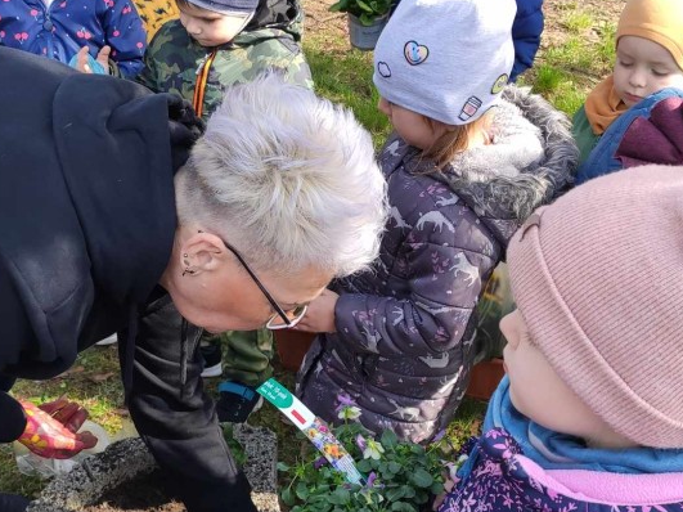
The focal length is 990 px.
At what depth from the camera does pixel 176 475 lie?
223 cm

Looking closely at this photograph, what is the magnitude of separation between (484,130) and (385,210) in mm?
792

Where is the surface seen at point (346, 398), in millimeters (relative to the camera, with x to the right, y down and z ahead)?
(13, 404, 2813)

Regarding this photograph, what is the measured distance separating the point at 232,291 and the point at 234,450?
1065mm

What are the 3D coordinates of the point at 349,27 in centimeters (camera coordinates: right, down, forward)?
(4, -127, 548)

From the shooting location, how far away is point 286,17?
3.65 m

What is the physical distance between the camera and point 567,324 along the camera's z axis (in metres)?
1.38

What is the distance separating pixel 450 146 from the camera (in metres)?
2.53

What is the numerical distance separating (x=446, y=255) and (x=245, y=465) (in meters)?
0.81

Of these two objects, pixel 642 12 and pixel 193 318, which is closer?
pixel 193 318

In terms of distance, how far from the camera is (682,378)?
132cm

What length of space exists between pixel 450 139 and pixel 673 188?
121 cm

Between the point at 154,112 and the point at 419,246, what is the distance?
39.6 inches

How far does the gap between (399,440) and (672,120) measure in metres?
1.09

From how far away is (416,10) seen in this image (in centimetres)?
252

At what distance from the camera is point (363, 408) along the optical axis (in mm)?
2822

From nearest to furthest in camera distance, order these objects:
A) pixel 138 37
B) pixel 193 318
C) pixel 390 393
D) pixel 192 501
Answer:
pixel 193 318, pixel 192 501, pixel 390 393, pixel 138 37

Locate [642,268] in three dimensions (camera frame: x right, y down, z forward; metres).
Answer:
(0.39, 0.02, 1.32)

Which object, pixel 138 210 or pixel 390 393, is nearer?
pixel 138 210

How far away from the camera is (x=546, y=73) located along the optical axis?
5.43 m

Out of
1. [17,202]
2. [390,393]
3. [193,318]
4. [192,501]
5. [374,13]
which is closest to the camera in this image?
[17,202]

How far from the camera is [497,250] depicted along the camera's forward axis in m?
2.51

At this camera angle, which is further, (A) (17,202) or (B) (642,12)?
(B) (642,12)
